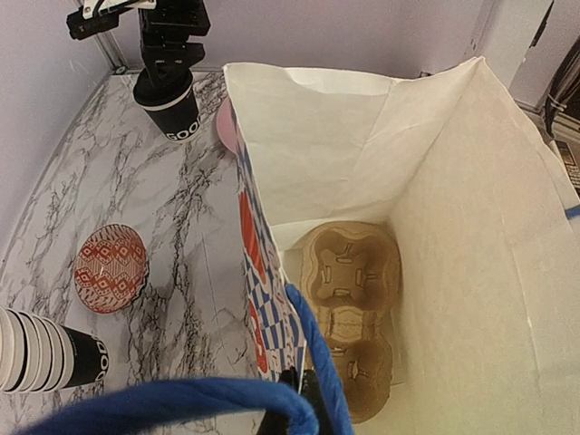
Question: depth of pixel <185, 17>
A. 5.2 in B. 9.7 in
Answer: B

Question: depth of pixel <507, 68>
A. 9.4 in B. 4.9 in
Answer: A

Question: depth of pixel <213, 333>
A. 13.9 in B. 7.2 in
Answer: A

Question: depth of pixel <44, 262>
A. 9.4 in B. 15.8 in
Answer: B

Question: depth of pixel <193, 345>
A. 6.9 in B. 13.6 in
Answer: B

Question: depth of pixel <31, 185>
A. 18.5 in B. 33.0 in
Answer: A

